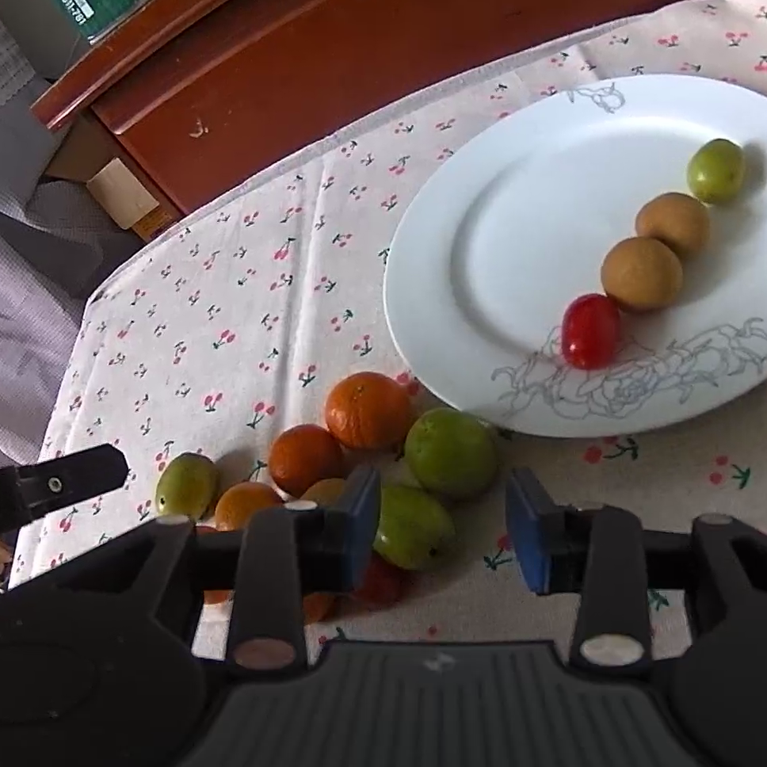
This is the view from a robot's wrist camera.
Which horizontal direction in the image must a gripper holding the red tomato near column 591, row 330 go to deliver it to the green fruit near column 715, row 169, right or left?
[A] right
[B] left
A
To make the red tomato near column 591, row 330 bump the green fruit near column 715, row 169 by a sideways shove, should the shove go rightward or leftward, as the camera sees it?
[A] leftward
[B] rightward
B
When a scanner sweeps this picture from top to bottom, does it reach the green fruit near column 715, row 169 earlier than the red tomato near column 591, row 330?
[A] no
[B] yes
B
